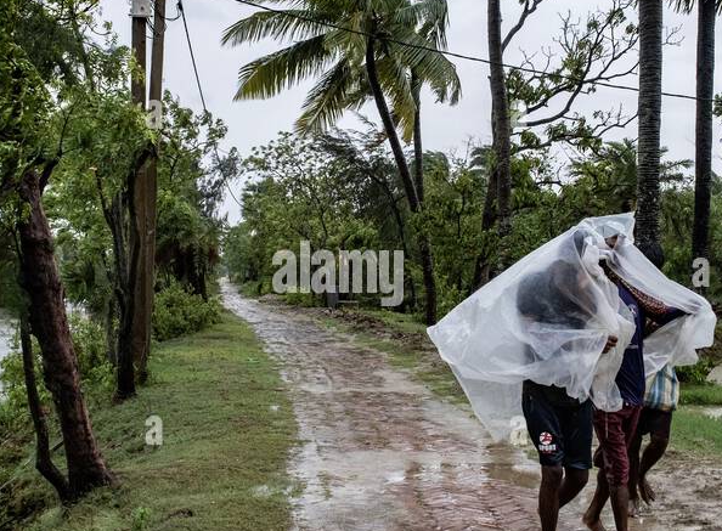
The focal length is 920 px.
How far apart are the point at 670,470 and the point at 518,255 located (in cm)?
997

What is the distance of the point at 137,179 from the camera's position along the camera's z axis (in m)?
14.2

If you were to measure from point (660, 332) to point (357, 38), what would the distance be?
17960 mm

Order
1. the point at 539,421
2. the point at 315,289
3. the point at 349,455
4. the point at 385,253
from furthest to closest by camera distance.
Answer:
1. the point at 315,289
2. the point at 385,253
3. the point at 349,455
4. the point at 539,421

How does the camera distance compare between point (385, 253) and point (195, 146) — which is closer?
point (195, 146)

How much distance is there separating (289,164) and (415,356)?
20357 mm

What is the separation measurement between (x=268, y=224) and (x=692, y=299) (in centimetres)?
3980

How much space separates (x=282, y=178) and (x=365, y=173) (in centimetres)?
681

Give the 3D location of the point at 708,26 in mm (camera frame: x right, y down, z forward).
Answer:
(6847, -4699, 18800)

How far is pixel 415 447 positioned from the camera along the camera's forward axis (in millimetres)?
10436

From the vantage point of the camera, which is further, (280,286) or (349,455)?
(280,286)

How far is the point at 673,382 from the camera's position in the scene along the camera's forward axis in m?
6.50

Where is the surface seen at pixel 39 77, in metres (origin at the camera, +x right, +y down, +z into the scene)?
(-2.57, -1.49, 7.40)

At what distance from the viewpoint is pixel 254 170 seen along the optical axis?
44536mm

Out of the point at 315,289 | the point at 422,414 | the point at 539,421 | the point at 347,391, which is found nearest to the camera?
the point at 539,421

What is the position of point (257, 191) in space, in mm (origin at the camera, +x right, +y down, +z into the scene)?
(-6141, -4291, 54431)

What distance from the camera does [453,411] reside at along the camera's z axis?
12.9m

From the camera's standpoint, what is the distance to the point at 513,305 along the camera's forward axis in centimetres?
598

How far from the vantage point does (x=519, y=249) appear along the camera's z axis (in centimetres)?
1877

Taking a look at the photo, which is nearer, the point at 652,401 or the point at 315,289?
the point at 652,401

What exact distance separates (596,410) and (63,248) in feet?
55.5

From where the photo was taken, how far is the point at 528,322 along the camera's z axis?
586cm

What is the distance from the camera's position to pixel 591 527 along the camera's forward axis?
6.54 metres
